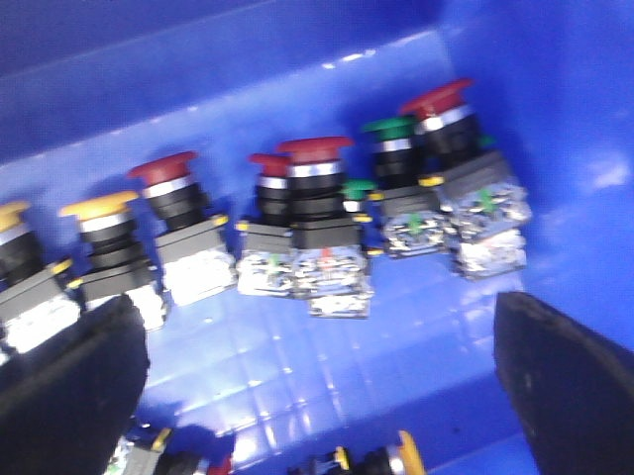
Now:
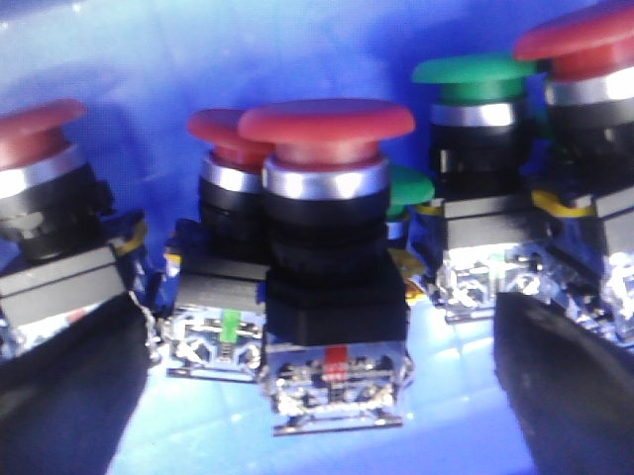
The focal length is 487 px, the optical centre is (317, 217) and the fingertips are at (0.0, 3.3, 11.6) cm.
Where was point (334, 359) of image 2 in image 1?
[325, 255]
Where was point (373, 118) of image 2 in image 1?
[333, 138]
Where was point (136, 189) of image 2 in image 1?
[218, 201]
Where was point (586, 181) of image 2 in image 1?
[442, 167]
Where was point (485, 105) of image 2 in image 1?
[395, 140]
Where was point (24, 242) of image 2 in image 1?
[169, 219]
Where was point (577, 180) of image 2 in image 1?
[437, 169]
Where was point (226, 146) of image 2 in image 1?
[268, 164]
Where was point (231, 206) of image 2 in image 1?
[271, 196]
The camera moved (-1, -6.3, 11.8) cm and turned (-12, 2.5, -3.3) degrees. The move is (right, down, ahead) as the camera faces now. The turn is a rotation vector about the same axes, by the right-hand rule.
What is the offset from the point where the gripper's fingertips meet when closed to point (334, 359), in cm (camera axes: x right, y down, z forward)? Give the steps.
In image 1: (325, 255)
Lens distortion: small
Without the rotation = (325, 255) rotated by (12, -2.5, 3.3) degrees = (304, 152)
Disparity in y = 152 - 359 = -207 px
Pixels from centre = 152 - 217 = -65 px
Depth = (focal length * move down - pixels from centre * move ahead) / disparity = (487 * (-6.3) - (-65) * 11.8) / (-207) = (-3068.1 - (-767)) / (-207) = -2301.1 / (-207) = 11.1 cm
Right of the camera = (x - centre x) * depth / focal length = (334 - 317) * 11.1 / 487 = 0.4 cm
Down from the camera = (y - centre y) * depth / focal length = (359 - 217) * 11.1 / 487 = 3.2 cm
From the fingertips = (right, down, depth) - fingertips = (0.4, 3.2, 11.1) - (0.0, 3.3, 11.6) = (0.4, -0.1, -0.5) cm
If I closed now, would that point be between the fingertips? yes
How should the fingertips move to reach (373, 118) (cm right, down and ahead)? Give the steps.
In image 1: (333, 138)
Lens distortion: small
Without the rotation = (333, 138) rotated by (12, -2.5, 3.3) degrees = (320, 29)
Disparity in y = 29 - 118 = -89 px
Pixels from centre = 29 - 217 = -188 px
Depth = (focal length * move down - pixels from centre * move ahead) / disparity = (487 * (-6.3) - (-188) * 11.8) / (-89) = (-3068.1 - (-2218.4)) / (-89) = -849.7 / (-89) = 9.5 cm
Right of the camera = (x - centre x) * depth / focal length = (373 - 317) * 9.5 / 487 = 1.1 cm
Down from the camera = (y - centre y) * depth / focal length = (118 - 217) * 9.5 / 487 = -1.9 cm
From the fingertips = (right, down, depth) - fingertips = (1.1, -1.9, 9.5) - (0.0, 3.3, 11.6) = (1.1, -5.2, -2.1) cm
If I closed now, would that point be between the fingertips? no
